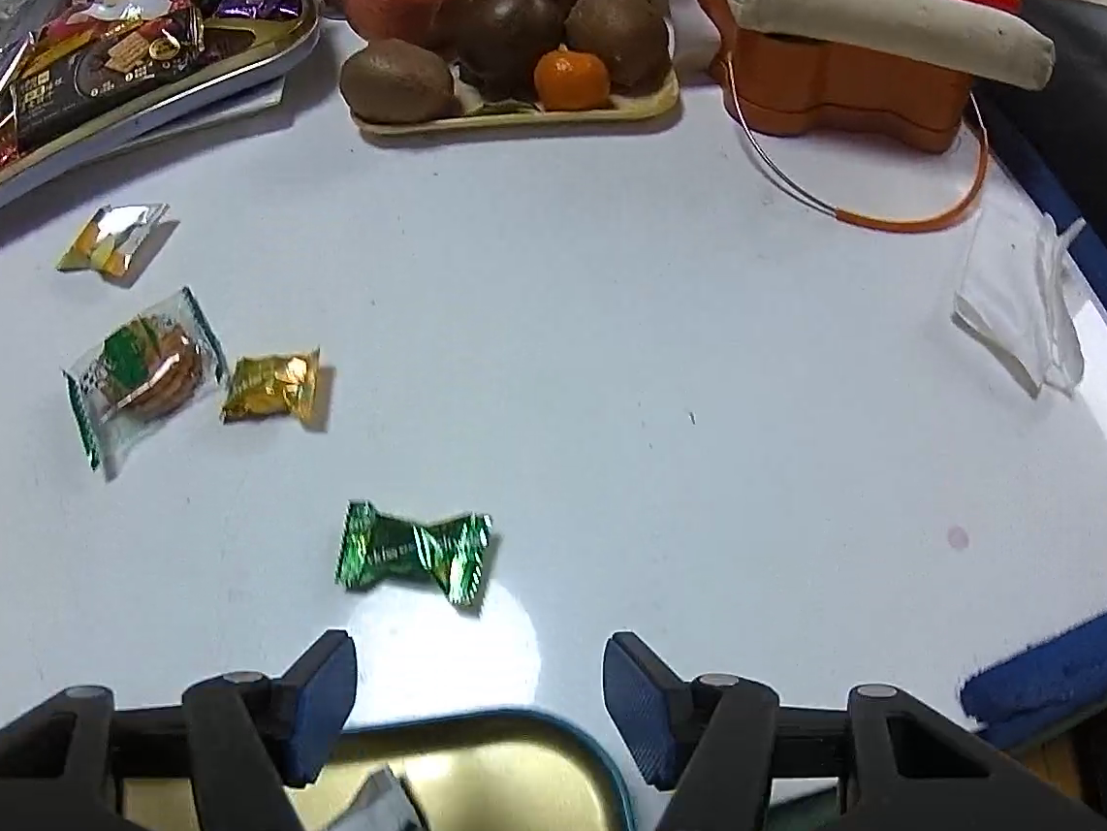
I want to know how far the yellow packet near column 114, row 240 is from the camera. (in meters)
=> 0.356 m.
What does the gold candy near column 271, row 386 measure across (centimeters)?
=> 2.7 cm.
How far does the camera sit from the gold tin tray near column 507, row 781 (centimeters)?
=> 22.7 cm.
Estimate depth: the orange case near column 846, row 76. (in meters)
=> 0.313 m.
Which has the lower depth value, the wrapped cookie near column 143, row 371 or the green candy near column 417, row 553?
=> The green candy.
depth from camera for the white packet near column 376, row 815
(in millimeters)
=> 210 mm.
